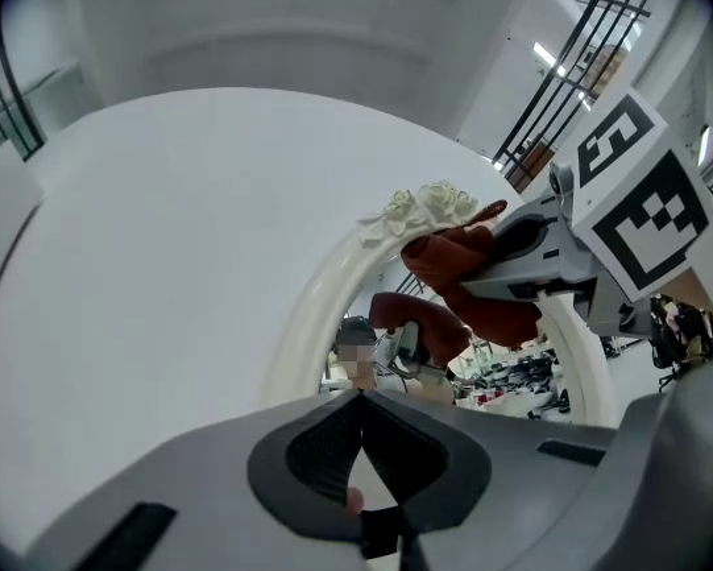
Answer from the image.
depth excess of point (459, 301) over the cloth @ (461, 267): 2.3 cm
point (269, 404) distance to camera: 12.5 cm
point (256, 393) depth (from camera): 12.8 cm
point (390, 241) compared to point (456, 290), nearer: point (456, 290)
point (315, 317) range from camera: 16.3 cm
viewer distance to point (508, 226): 15.4 cm
